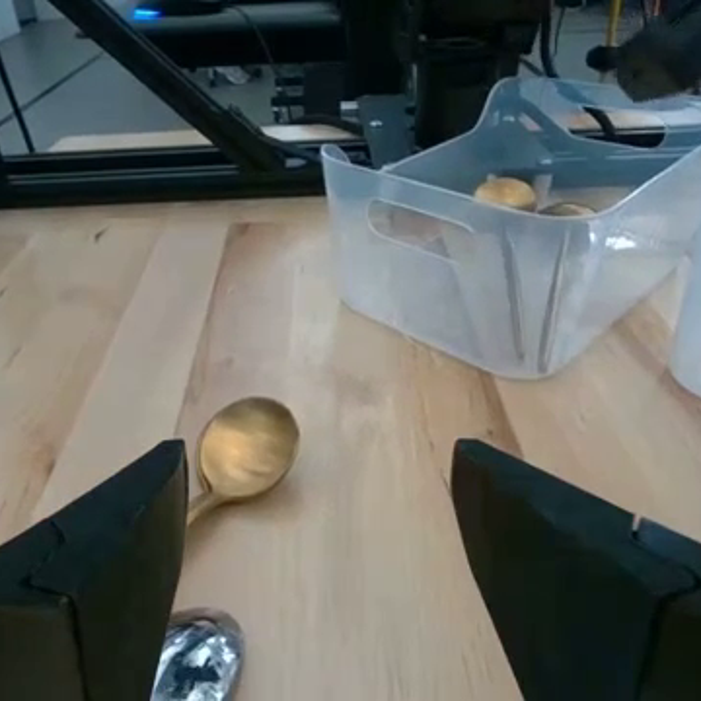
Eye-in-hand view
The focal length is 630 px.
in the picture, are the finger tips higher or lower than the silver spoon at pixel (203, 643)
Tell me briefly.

The finger tips are higher in the picture.

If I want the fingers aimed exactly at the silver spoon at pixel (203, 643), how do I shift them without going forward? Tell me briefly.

Move the gripper 3.0 centimetres left and 8.9 centimetres down.

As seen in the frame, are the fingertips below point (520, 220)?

Yes.

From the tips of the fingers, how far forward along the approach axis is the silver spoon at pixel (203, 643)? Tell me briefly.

Something like 4.7 centimetres.

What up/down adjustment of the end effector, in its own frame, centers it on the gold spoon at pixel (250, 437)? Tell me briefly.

It's 5.3 centimetres down.

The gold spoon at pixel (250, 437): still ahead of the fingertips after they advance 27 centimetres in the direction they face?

No.

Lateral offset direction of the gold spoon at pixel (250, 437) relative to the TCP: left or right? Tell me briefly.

Left.

